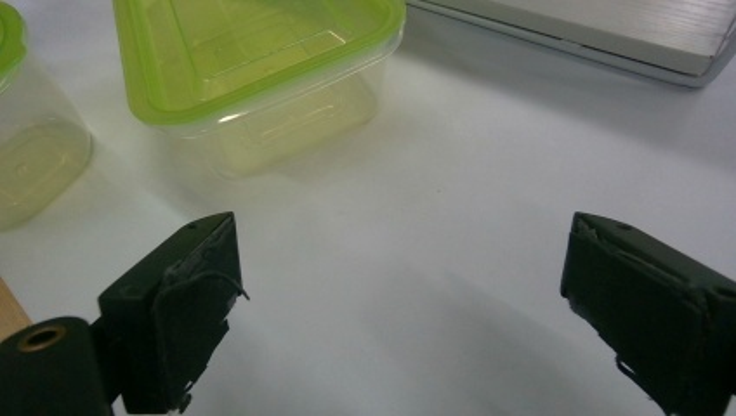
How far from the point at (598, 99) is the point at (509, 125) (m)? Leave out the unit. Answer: 0.044
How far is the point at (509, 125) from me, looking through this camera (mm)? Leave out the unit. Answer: 172
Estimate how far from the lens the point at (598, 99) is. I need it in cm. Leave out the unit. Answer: 17.3
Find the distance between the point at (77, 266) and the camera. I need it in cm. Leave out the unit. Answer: 16.3
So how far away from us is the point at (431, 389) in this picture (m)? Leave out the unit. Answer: 0.120
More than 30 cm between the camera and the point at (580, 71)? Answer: No.
